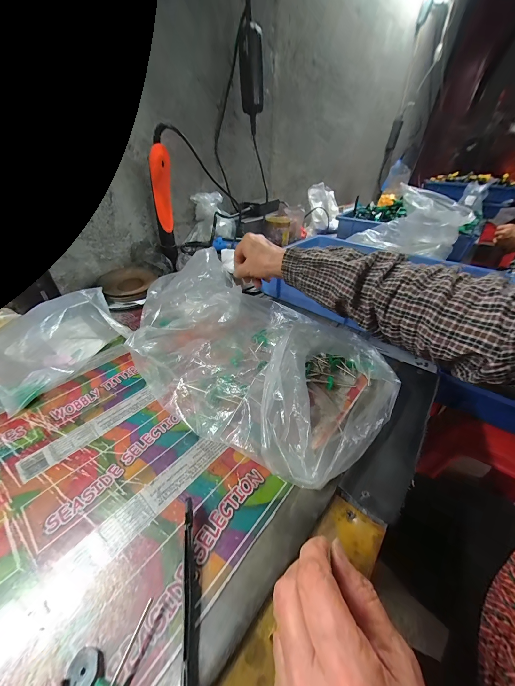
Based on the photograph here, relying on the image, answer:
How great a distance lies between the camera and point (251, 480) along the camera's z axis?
23.1cm

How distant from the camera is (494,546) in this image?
0.342 m

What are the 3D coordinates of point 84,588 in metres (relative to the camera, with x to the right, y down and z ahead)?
(-0.121, 0.172, 0.173)

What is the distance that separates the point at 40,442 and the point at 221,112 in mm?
815

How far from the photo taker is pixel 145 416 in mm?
288

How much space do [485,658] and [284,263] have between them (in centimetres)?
46.0

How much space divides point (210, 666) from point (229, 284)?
481 millimetres

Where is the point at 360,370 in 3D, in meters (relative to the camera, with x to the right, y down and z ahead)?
(0.143, 0.038, 0.340)

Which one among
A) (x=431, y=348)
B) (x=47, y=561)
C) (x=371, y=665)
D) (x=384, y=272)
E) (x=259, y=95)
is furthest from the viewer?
(x=259, y=95)

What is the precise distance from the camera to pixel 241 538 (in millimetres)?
195

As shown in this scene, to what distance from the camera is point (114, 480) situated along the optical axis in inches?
9.07

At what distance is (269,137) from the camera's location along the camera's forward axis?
0.798 metres

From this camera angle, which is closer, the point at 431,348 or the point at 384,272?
the point at 431,348

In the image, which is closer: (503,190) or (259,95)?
(259,95)

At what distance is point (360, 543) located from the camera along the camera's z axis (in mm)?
198

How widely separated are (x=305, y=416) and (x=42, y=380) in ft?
1.057

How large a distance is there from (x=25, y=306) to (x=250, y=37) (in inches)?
29.02

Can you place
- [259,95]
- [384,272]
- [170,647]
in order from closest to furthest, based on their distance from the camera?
[170,647] → [384,272] → [259,95]

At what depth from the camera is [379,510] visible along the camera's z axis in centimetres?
20.9

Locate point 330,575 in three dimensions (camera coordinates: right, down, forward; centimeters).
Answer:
(3.9, 12.6, 13.4)

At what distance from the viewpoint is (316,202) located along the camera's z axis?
3.423ft

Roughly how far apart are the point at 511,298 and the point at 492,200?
156.1 cm

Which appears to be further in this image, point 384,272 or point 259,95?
point 259,95
